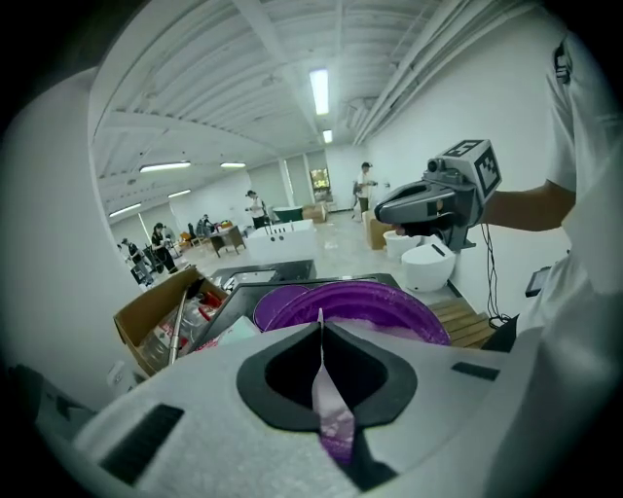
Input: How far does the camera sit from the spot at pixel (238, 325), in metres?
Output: 0.247
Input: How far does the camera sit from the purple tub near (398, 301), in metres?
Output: 0.150
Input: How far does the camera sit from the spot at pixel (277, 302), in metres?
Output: 0.382
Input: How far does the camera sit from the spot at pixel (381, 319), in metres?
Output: 0.169
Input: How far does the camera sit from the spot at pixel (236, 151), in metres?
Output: 3.354
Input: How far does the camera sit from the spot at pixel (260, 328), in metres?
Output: 0.311
